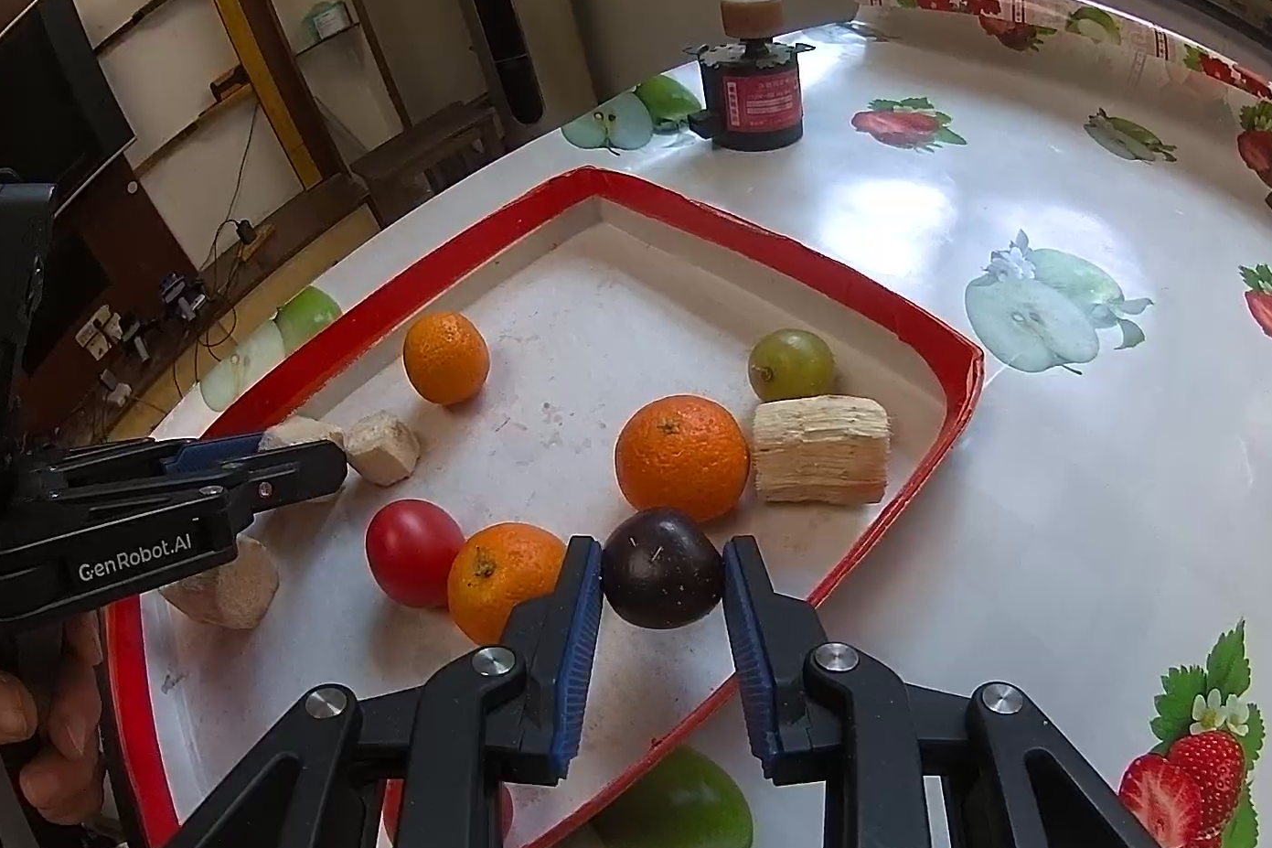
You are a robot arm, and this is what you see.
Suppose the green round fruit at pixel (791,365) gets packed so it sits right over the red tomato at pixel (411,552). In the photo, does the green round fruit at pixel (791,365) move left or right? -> Left.
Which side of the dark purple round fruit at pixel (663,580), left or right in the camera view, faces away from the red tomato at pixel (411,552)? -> Right.
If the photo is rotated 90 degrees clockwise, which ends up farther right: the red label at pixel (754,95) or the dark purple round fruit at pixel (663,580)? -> The red label.
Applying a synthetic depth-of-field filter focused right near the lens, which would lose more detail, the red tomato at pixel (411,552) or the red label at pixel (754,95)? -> The red label.
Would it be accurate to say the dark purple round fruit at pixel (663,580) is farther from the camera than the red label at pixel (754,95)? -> No.
